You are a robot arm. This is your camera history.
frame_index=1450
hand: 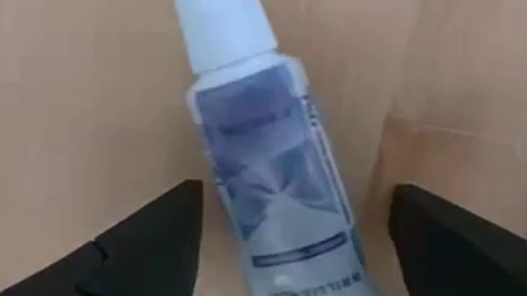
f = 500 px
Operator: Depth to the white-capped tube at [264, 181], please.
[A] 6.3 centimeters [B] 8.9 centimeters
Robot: B
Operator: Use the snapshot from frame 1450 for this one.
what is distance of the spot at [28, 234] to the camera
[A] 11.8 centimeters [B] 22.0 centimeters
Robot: A
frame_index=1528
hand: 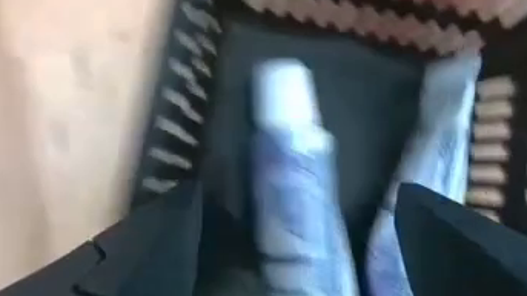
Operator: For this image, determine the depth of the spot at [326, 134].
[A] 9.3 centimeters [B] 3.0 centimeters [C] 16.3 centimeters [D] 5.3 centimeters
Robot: C
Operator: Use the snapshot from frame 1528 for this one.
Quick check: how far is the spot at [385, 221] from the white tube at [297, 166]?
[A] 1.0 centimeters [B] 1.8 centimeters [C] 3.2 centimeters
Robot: C
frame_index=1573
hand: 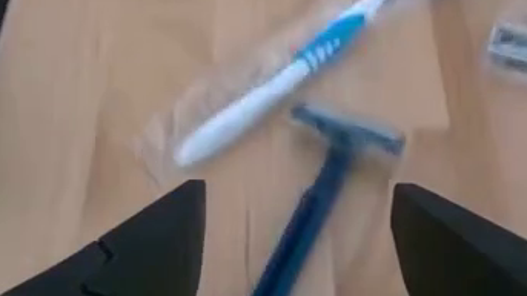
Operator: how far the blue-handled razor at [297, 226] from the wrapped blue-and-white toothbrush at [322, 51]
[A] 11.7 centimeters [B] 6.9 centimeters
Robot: B
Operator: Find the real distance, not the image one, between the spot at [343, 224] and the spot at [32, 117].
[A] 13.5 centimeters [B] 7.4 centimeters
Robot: A
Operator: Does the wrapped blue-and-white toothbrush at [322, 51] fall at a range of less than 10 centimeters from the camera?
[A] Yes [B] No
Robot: B
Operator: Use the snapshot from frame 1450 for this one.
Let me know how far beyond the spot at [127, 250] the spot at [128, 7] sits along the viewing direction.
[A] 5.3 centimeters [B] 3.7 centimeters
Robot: B
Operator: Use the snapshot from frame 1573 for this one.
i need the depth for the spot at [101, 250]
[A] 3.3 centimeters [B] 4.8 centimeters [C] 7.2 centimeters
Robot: C
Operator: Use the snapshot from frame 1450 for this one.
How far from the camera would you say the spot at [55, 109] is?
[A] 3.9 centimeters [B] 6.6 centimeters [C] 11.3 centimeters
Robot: C
